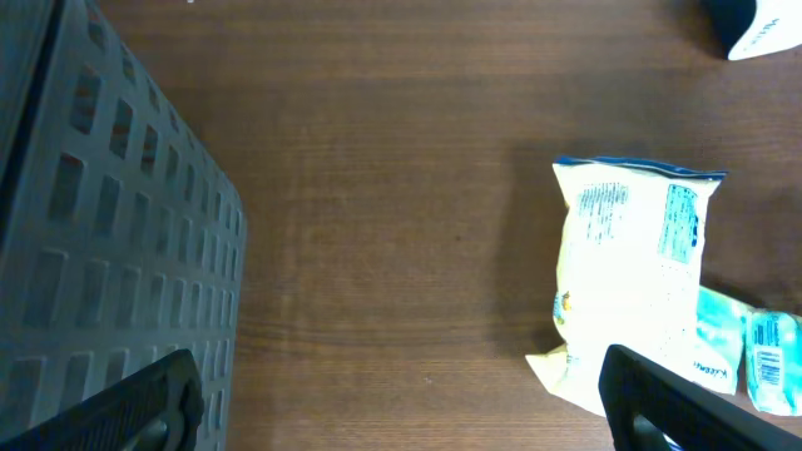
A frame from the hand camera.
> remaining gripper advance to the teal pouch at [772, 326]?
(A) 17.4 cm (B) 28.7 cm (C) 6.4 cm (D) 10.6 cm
(A)
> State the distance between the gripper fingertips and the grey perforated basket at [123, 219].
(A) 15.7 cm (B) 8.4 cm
(A)
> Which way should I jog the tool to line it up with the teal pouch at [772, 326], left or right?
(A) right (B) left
(A)
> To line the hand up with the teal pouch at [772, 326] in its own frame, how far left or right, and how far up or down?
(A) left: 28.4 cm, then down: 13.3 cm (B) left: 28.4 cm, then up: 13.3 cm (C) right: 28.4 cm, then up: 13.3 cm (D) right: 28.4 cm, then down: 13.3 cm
(D)
